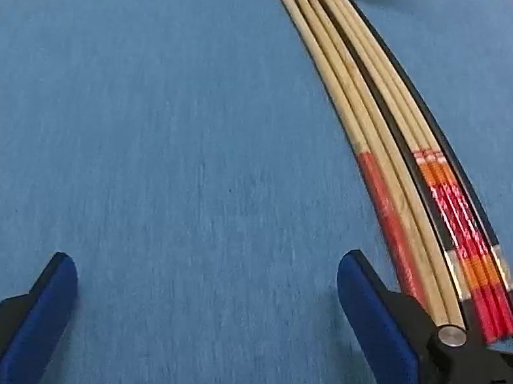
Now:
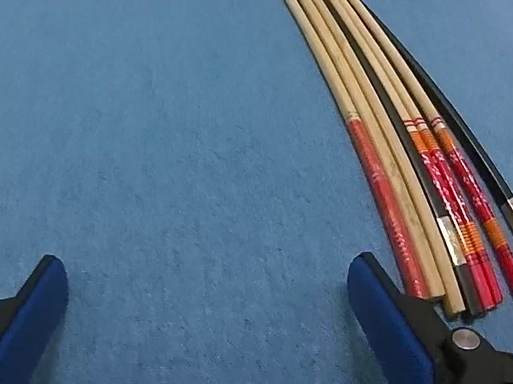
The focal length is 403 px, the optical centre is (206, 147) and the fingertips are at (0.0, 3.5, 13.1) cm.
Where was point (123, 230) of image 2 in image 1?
[128, 263]
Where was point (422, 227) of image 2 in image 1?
[430, 263]
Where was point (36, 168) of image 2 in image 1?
[40, 201]
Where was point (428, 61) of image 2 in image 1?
[433, 86]
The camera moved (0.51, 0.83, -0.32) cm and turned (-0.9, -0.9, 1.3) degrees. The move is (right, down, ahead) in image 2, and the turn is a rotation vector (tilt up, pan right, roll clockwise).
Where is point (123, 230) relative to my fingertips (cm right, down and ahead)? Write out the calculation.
In image 1: (128, 263)
Lens distortion: too large to triangulate
Estimated depth ~ 12.9 cm
Right of the camera = (x - centre x) * depth / focal length = (123 - 206) * 12.9 / 403 = -2.7 cm
Down from the camera = (y - centre y) * depth / focal length = (230 - 147) * 12.9 / 403 = 2.7 cm
Offset = (right, down, depth) - fingertips = (-2.7, 2.7, 12.9) - (0.0, 3.5, 13.1) = (-2.7, -0.8, -0.2) cm
Between the fingers? maybe
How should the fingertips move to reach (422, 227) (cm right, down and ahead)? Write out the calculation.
In image 1: (430, 263)
Lens distortion: too large to triangulate
Estimated depth ~ 12.9 cm
Right of the camera ~ 7.8 cm
Down from the camera ~ 2.9 cm
Offset = (right, down, depth) - fingertips = (7.8, 2.9, 12.9) - (0.0, 3.5, 13.1) = (7.8, -0.6, -0.2) cm
Between the fingers? no
